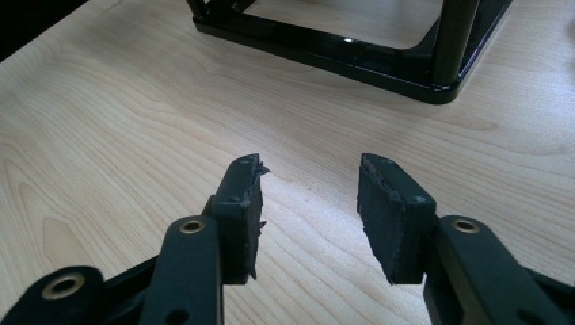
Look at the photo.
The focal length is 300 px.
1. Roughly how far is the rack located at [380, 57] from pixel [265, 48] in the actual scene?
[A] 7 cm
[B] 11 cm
[B] 11 cm
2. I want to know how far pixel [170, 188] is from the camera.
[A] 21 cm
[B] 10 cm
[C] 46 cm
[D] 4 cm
[A] 21 cm
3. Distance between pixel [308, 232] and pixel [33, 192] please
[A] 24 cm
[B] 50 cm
[A] 24 cm
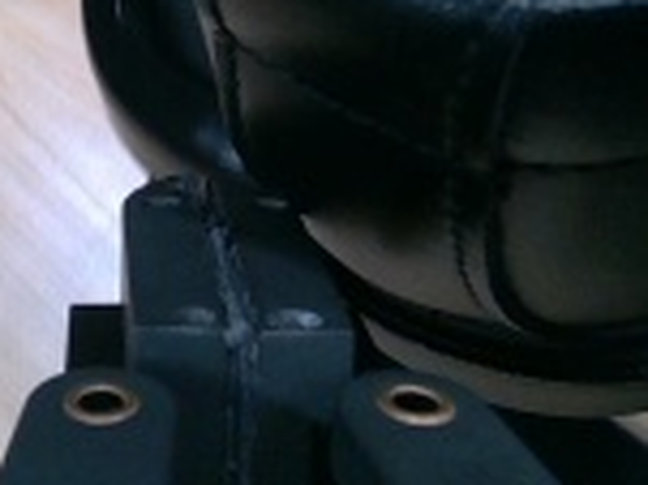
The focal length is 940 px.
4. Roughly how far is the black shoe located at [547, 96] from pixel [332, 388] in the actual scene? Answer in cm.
3 cm
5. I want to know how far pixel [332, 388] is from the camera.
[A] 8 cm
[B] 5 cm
[A] 8 cm
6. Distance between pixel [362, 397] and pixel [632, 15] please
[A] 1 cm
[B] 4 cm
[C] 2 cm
[B] 4 cm
